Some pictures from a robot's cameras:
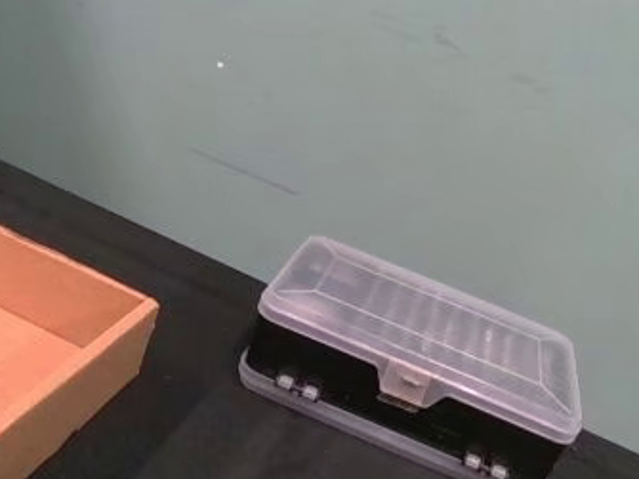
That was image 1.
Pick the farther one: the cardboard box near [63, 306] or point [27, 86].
point [27, 86]
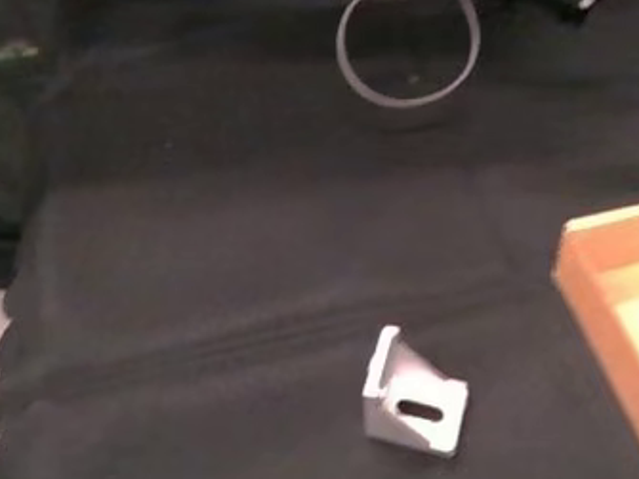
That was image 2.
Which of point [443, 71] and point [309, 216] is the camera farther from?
point [443, 71]
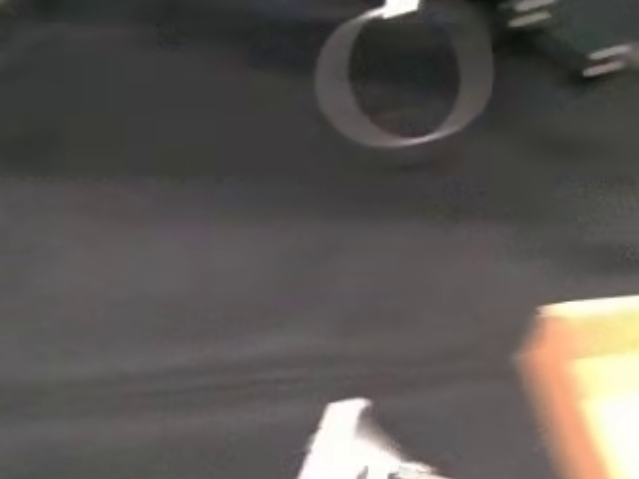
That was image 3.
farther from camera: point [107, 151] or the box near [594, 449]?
point [107, 151]
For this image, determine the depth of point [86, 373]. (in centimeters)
32.7
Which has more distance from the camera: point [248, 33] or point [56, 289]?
point [248, 33]
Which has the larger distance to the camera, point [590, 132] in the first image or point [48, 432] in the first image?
point [590, 132] in the first image
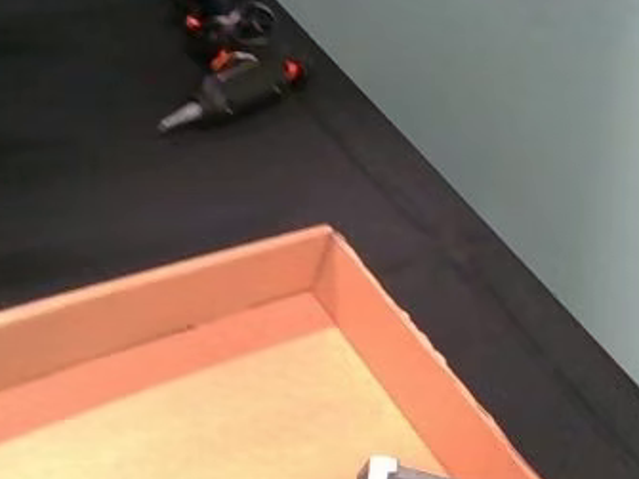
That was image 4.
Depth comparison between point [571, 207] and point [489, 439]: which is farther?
point [571, 207]
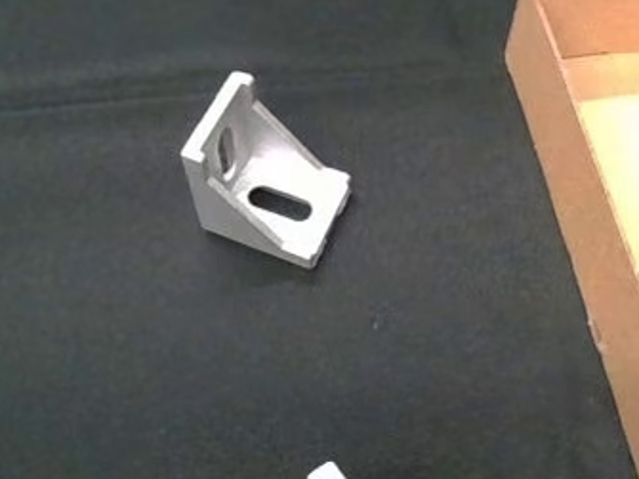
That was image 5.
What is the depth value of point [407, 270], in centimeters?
23.9
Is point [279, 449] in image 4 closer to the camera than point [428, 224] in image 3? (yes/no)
yes
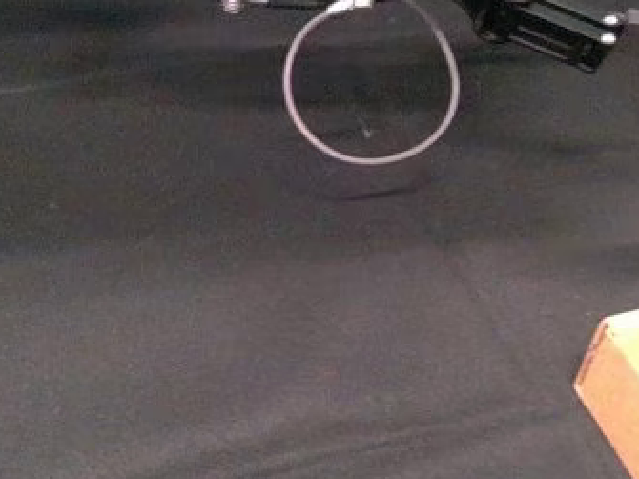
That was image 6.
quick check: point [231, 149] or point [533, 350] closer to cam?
point [533, 350]
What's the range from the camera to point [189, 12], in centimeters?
48.2
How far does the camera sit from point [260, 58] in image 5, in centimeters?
28.7
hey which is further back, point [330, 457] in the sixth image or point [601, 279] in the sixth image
point [601, 279] in the sixth image
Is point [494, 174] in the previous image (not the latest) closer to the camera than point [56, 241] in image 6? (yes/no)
yes
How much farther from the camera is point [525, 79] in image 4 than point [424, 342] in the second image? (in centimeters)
37.6
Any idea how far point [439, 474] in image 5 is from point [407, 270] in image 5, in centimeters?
6.5
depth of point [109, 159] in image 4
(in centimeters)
39.8
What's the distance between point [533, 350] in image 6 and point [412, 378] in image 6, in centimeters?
5.3
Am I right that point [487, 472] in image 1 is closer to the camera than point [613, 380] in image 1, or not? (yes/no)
yes
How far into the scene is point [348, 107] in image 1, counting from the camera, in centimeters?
67.6
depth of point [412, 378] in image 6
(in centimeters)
29.0
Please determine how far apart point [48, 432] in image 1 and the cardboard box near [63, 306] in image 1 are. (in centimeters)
8.3
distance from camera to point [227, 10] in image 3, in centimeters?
50.9
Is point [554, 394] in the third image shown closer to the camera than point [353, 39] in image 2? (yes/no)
yes
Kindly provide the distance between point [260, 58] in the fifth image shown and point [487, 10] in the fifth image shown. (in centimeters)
9.2
